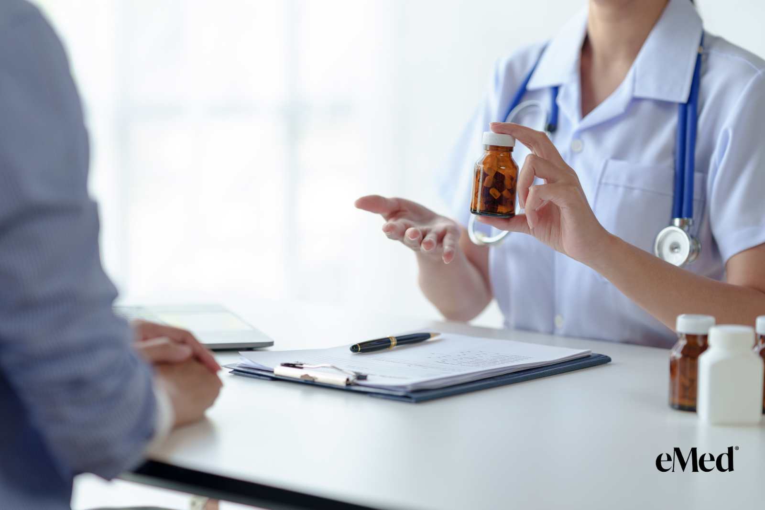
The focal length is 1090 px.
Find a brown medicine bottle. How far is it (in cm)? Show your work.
Pixel: (687, 359)
Opposite edges: (679, 408), (695, 315)
Apparent size = √((695 - 679)² + (408 - 315)²) = 94 px
Real size ≈ 7.6 cm
Distance from the camera = focal length × real size / apparent size = 1090 × 7.6 / 94 = 88.1 cm
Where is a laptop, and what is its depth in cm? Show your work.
Pixel: (202, 324)
Opposite edges: (114, 307), (273, 341)
Apparent size = √((273 - 114)² + (341 - 307)²) = 163 px
Real size ≈ 17.8 cm
Distance from the camera = focal length × real size / apparent size = 1090 × 17.8 / 163 = 119.0 cm
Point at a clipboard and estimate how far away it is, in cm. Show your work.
Pixel: (447, 389)
Opposite edges: (226, 368), (609, 362)
Apparent size = √((609 - 226)² + (368 - 362)²) = 383 px
Real size ≈ 34.0 cm
Distance from the camera = focal length × real size / apparent size = 1090 × 34.0 / 383 = 96.8 cm
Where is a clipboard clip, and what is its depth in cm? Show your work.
Pixel: (318, 375)
Opposite edges: (274, 368), (366, 379)
Apparent size = √((366 - 274)² + (379 - 368)²) = 93 px
Real size ≈ 8.0 cm
Distance from the camera = focal length × real size / apparent size = 1090 × 8.0 / 93 = 93.8 cm
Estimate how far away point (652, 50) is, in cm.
126.2
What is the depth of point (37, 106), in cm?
71.5
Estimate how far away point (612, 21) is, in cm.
131.0
